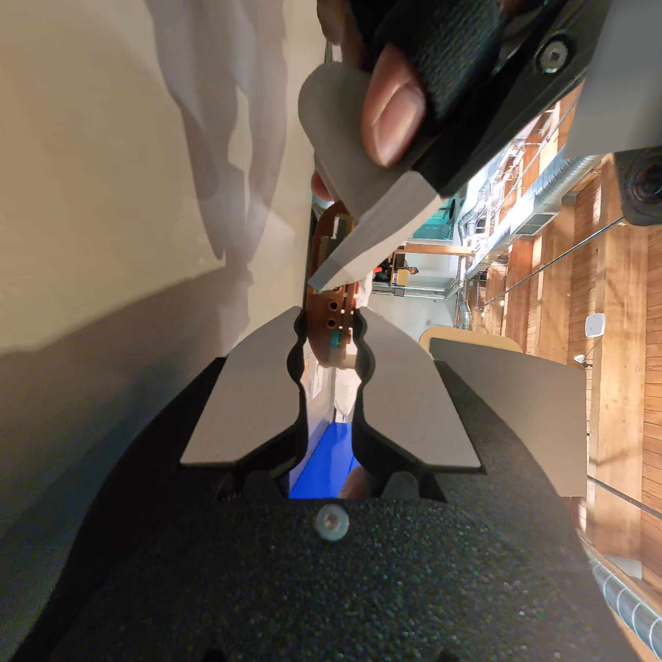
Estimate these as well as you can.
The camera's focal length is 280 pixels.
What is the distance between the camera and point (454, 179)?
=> Estimated at 8.2 cm.
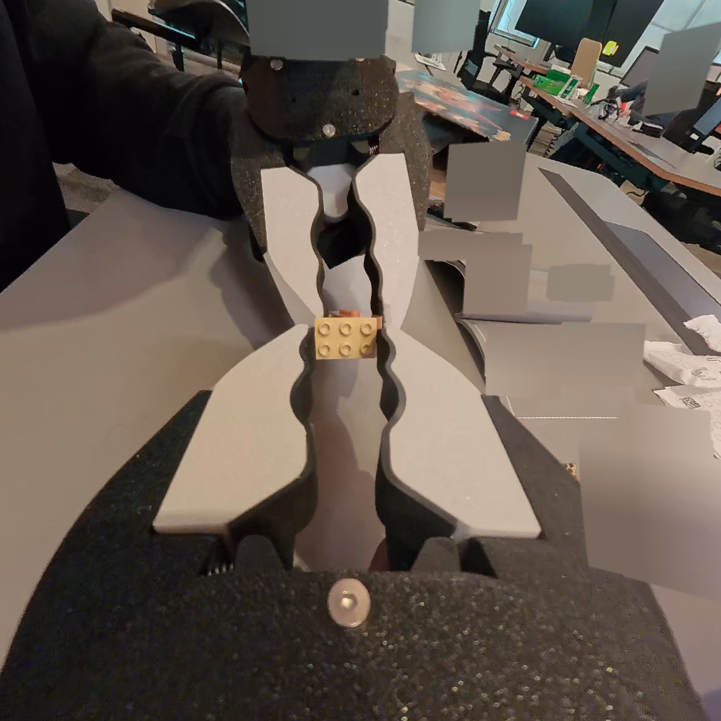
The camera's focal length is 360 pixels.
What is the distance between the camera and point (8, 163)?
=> Estimated at 20.7 cm.
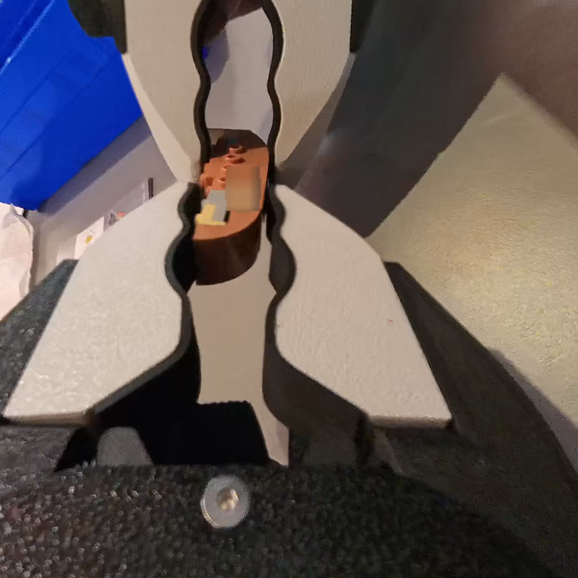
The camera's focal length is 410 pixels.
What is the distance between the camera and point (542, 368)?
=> Estimated at 12.9 cm.
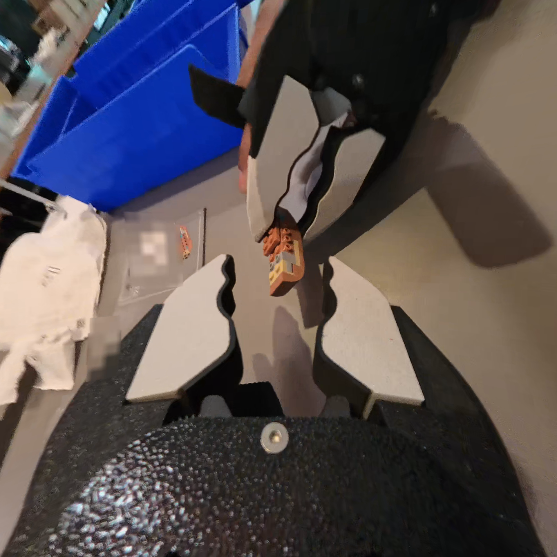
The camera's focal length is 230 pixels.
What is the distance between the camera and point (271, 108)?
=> Estimated at 11.9 cm.
